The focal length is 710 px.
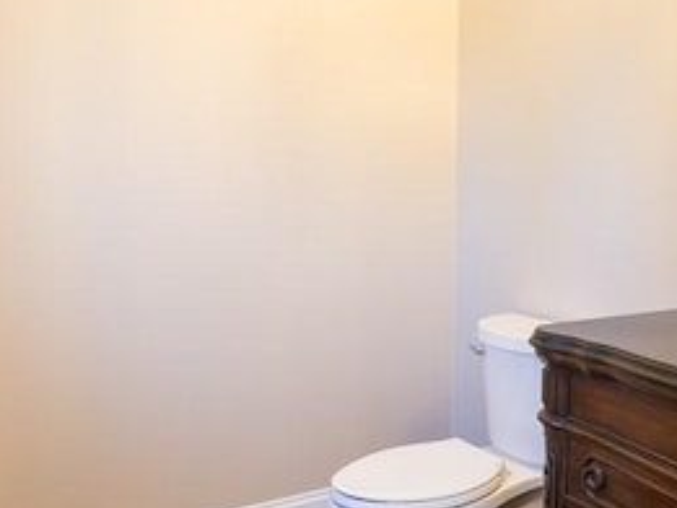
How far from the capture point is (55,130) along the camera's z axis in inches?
83.8

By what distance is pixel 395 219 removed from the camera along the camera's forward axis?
2603mm

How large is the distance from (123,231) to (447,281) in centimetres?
116

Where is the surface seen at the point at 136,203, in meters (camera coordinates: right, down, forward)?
(-0.58, -0.16, 2.24)

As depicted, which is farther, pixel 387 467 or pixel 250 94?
pixel 250 94

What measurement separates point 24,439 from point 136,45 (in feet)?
3.82

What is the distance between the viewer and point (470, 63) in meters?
2.56

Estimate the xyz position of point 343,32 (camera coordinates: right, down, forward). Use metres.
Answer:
(0.03, -0.78, 2.46)

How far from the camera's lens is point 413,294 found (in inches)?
105

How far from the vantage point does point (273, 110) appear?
7.83 ft

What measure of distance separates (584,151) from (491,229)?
54 centimetres

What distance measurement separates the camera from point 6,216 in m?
2.10

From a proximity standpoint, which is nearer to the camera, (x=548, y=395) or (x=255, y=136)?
(x=548, y=395)

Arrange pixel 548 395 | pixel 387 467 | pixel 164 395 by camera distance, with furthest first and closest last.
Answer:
pixel 164 395
pixel 387 467
pixel 548 395

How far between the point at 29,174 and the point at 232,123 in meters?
0.59

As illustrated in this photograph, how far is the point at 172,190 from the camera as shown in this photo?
2.29 metres

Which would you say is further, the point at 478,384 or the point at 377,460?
the point at 478,384

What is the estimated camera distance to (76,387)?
7.32 ft

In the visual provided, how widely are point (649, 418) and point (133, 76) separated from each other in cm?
172

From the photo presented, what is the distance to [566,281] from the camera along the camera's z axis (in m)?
2.13

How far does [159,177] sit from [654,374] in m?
1.59

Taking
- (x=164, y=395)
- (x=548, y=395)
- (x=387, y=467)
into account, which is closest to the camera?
(x=548, y=395)

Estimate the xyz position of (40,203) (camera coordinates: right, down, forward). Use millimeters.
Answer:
(-808, -152, 2132)
